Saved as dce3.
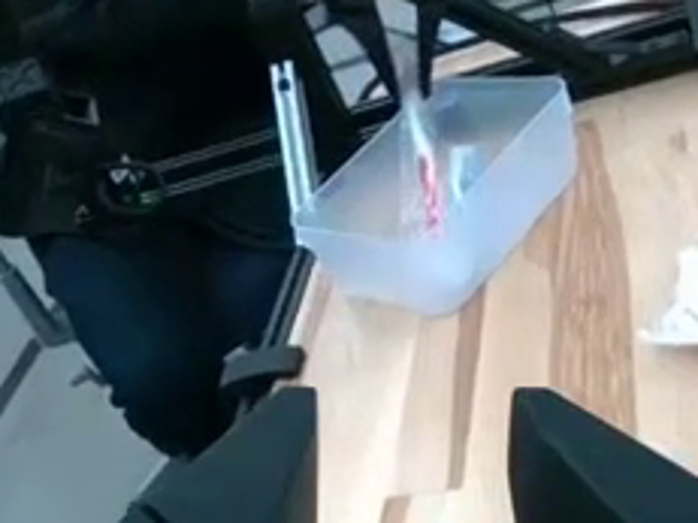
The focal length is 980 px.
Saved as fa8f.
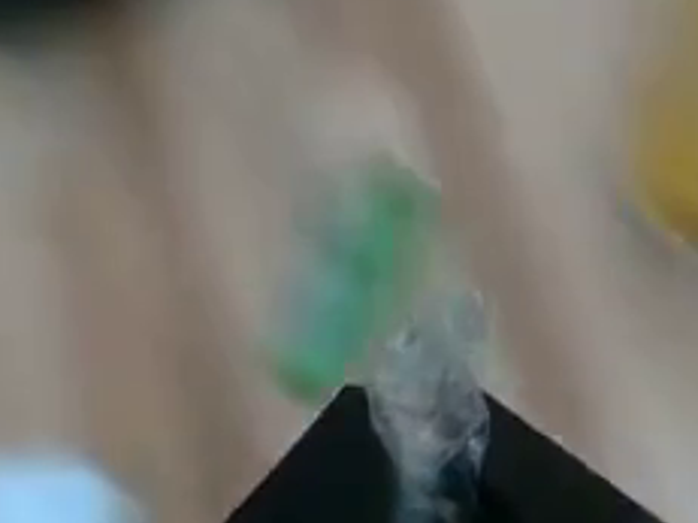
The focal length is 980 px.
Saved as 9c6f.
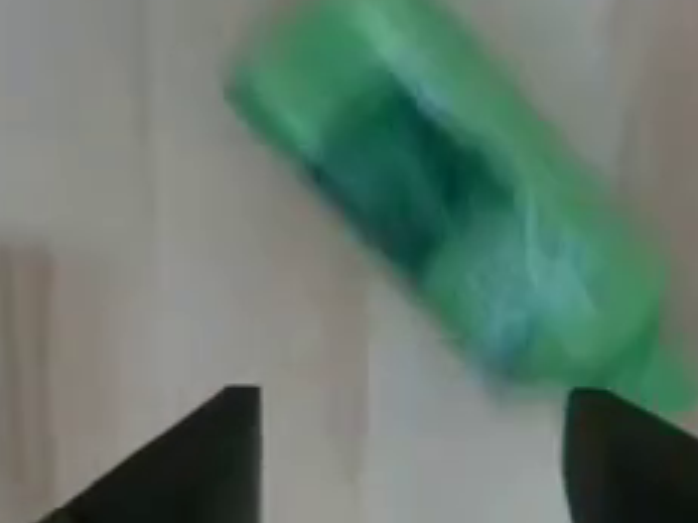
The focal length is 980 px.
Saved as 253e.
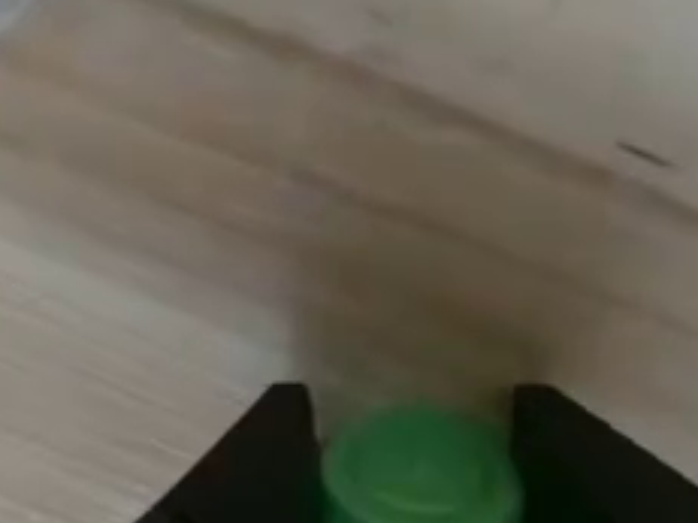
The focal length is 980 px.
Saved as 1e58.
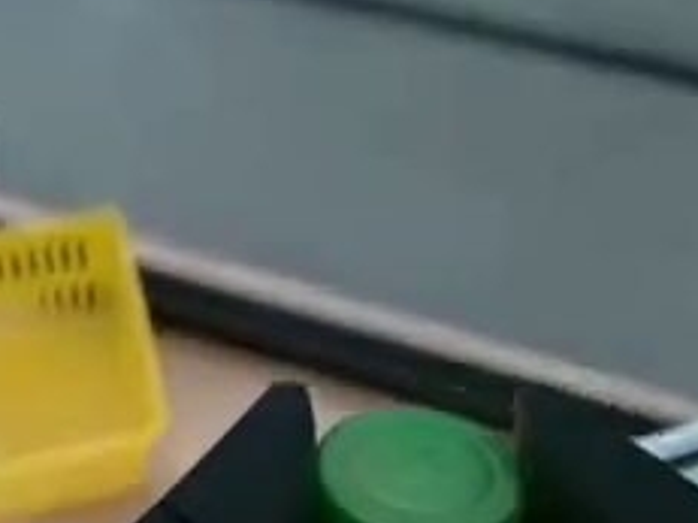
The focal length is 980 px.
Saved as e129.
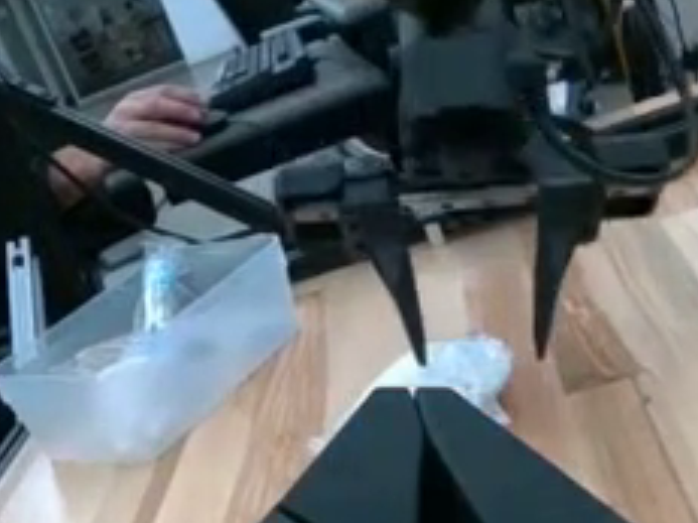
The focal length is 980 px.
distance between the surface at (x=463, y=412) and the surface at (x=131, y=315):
0.62 metres
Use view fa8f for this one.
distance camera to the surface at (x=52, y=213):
0.45 metres
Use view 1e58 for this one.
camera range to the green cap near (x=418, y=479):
0.09 metres
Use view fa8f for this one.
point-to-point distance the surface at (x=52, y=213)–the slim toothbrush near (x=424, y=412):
0.38 metres
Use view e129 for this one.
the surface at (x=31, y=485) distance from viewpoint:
0.61 metres
